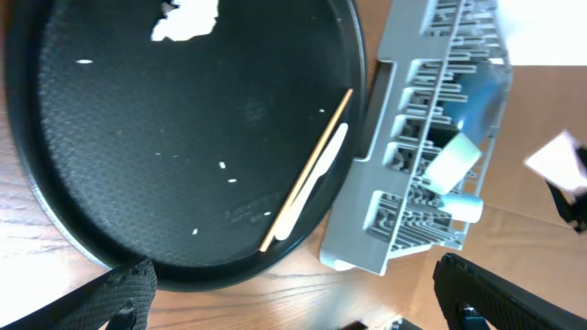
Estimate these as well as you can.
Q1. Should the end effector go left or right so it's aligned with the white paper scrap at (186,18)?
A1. left

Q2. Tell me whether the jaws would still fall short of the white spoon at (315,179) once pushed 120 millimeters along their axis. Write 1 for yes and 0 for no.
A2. 1

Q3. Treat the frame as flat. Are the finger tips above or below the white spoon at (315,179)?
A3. below

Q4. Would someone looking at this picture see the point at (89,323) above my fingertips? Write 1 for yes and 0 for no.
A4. 0

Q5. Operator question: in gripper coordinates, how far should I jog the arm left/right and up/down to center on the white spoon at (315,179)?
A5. right by 2.6 centimeters and down by 11.7 centimeters

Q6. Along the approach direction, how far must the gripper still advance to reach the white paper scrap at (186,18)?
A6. approx. 17.1 centimeters

